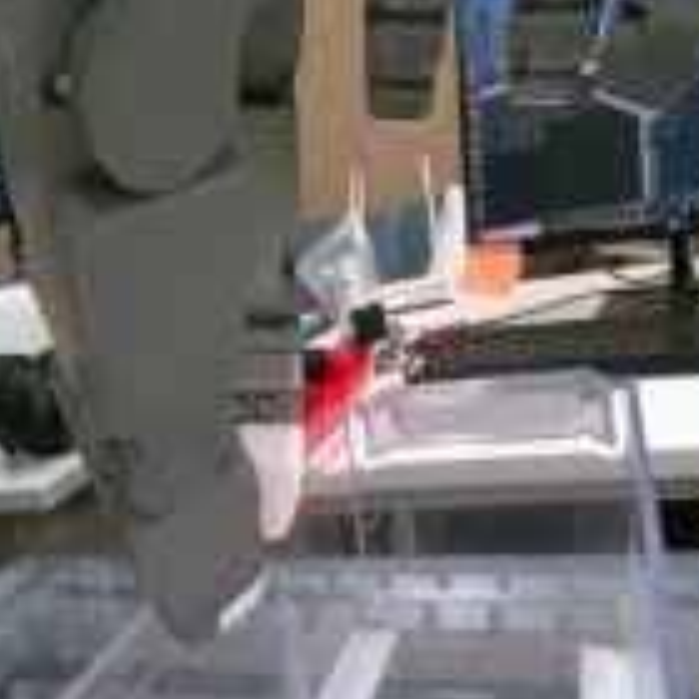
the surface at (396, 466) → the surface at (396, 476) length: 3 mm
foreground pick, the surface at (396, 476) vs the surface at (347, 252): the surface at (396, 476)
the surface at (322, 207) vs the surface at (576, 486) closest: the surface at (576, 486)
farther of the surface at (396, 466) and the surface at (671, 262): the surface at (671, 262)
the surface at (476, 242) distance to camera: 905 mm
